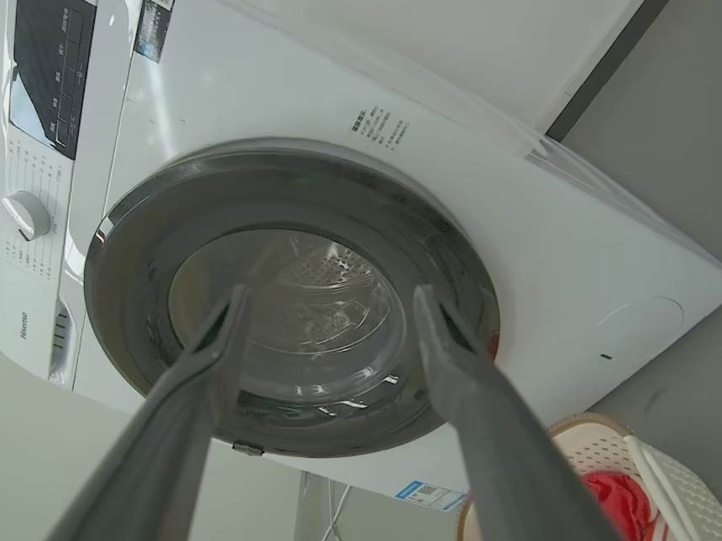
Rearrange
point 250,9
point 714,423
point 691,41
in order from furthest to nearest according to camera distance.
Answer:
point 691,41 → point 714,423 → point 250,9

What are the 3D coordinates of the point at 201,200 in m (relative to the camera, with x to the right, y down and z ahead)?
(-0.155, -0.067, 0.388)

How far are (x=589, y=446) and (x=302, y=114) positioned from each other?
1.663 ft

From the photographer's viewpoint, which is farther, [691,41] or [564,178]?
[691,41]

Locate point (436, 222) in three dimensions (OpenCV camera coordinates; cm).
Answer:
(6.9, -4.4, 39.2)

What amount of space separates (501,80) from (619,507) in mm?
807

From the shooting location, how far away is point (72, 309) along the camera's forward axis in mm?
520

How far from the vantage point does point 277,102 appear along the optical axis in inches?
14.88

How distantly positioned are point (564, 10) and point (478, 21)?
168mm

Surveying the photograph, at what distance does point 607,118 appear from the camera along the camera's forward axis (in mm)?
889

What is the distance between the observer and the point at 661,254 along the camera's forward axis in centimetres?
47.9

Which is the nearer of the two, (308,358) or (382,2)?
(308,358)

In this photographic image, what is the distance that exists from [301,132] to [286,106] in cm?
2.8

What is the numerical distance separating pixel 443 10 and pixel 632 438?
81.0cm

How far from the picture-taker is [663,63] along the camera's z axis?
2.619 ft

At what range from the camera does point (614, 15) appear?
33.33 inches

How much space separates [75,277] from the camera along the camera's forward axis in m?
0.490

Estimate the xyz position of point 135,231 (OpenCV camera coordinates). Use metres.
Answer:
(-0.231, -0.041, 0.407)

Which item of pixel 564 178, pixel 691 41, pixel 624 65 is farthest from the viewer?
pixel 624 65

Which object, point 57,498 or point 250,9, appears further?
point 57,498

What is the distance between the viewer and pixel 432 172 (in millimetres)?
417

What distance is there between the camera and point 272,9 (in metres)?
0.409

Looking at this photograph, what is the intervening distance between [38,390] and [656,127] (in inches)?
63.67
